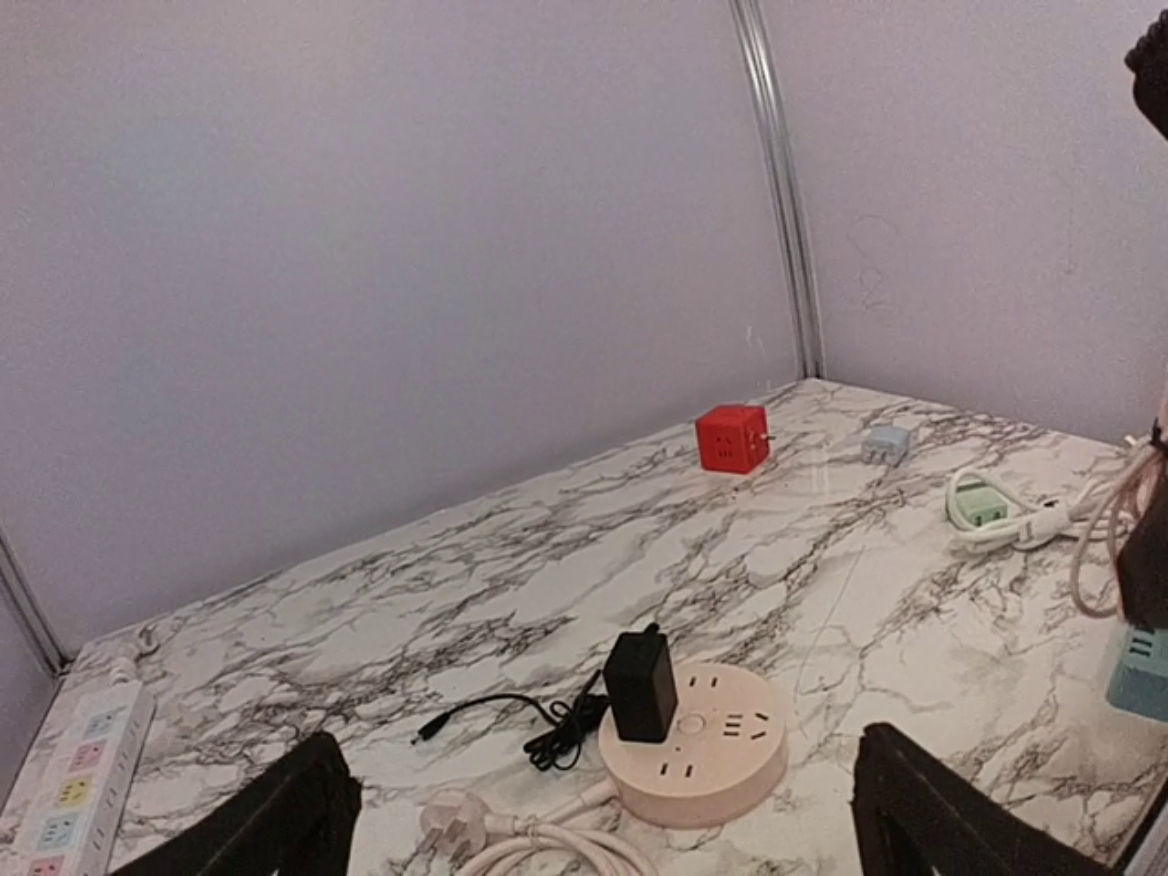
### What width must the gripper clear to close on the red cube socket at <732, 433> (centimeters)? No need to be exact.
The red cube socket at <732, 433>: about 8 cm.

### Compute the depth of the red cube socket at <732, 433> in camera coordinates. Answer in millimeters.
I'd estimate 645 mm.

